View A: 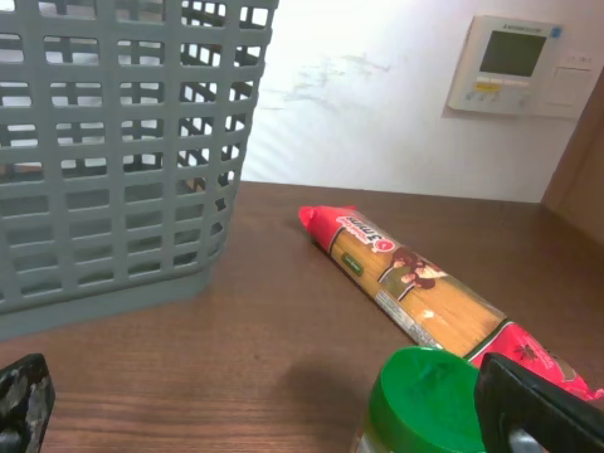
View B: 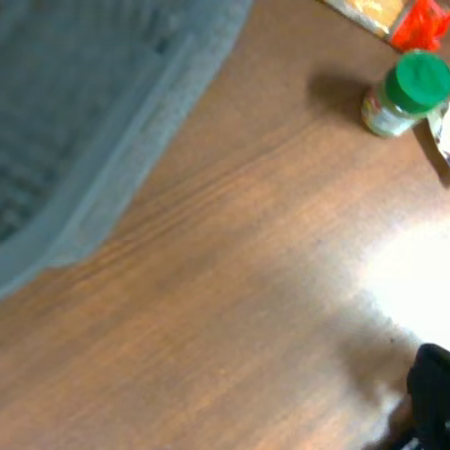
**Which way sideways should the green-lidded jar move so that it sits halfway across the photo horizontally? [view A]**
left

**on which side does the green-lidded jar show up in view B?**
right

